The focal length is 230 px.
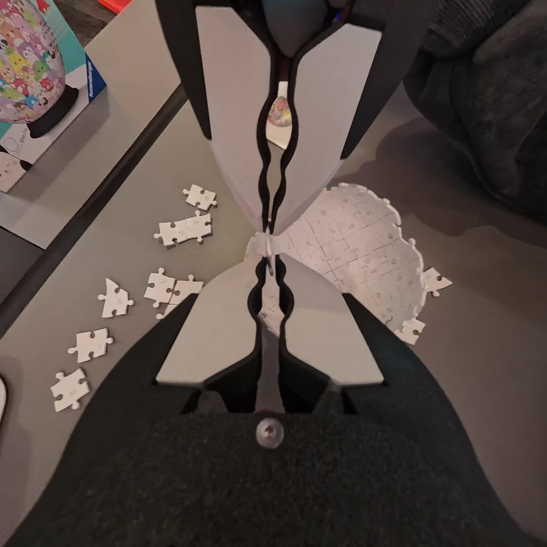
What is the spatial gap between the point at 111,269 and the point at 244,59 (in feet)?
0.80

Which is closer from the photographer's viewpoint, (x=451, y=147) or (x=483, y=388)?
(x=483, y=388)

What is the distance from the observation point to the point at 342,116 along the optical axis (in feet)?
0.30

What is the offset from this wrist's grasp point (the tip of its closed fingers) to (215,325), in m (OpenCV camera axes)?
(-0.019, 0.028, -0.063)

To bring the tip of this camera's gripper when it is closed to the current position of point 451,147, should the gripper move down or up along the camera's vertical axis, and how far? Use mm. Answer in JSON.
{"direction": "up", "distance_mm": 154}

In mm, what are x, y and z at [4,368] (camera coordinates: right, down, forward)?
(-258, 91, 221)

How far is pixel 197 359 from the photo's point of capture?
0.07 m

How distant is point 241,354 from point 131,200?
10.90 inches

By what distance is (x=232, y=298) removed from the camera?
0.09 m

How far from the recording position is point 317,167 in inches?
4.14

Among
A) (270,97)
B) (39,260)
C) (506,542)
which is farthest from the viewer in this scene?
(39,260)

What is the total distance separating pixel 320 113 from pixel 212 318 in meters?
0.09

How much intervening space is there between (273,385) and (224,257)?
141 mm

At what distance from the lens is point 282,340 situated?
75mm

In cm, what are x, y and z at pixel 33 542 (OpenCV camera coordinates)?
(-4.1, 4.5, 3.9)

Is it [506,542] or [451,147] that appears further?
[451,147]

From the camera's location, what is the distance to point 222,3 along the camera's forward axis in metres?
0.07

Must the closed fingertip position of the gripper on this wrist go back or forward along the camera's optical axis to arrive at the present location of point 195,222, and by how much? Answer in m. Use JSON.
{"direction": "forward", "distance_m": 0.118}

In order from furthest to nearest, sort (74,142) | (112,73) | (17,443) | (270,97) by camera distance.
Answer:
(112,73) → (74,142) → (17,443) → (270,97)

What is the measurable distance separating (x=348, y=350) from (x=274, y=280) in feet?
0.43

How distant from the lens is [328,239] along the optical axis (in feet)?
0.70

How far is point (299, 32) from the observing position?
3.65 inches

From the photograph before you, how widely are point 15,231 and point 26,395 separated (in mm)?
176

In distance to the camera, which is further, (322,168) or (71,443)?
(322,168)

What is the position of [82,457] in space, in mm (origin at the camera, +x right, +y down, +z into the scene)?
(-40, 39, 49)

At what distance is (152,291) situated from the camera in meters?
0.24

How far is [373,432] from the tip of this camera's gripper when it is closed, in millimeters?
106
